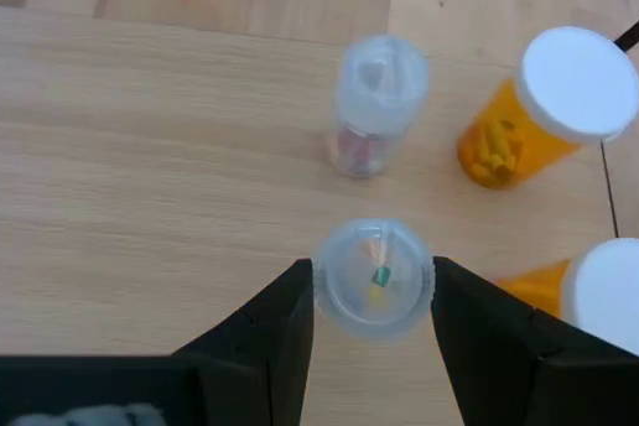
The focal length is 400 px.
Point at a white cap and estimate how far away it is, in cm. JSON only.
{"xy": [578, 79], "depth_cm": 14.2}
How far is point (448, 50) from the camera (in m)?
0.279
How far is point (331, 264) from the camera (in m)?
0.104
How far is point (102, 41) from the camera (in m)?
0.200
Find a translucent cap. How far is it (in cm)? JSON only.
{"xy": [372, 260], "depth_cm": 10.3}
